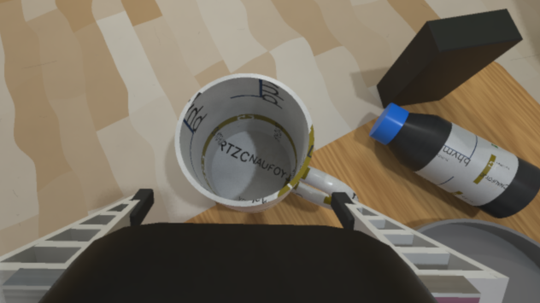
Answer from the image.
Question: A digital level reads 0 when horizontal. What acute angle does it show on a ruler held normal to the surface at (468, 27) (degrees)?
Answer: 90°.

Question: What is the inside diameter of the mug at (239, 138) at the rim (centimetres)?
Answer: 7 cm.

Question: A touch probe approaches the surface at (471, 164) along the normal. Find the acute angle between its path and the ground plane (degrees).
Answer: 68°.

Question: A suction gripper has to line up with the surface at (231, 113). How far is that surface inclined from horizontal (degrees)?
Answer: 89°.

